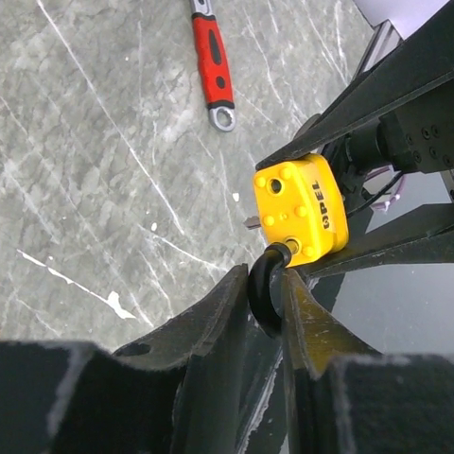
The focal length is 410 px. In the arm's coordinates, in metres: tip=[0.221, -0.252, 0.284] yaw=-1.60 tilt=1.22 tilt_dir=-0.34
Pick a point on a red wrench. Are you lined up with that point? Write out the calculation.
Red wrench: at (213, 61)
Spot straight below the gripper: (265, 277)
Gap right in the image ≈ 0.104 m (measured in the arm's xy plane; from this camera angle, the point appears left of the landing spot)
Gap up in the image ≈ 0.267 m
Image right, in the arm's axes = (cos(yaw), sin(yaw)) = (cos(-1.60), sin(-1.60)) = (-0.029, -1.000)
Image up, in the arm's axes = (-sin(yaw), cos(yaw)) = (1.000, -0.029)
Move = gap right × image right + gap up × image up = 0.104 × (-0.029, -1.000) + 0.267 × (1.000, -0.029) = (0.264, -0.112) m
Goal = tip + move = (0.221, -0.252) + (0.264, -0.112) = (0.485, -0.364) m
Length of the move = √(0.264² + (-0.112)²) = 0.287 m
Lined up (within 0.02 m)? 0.287 ≥ 0.02, so no
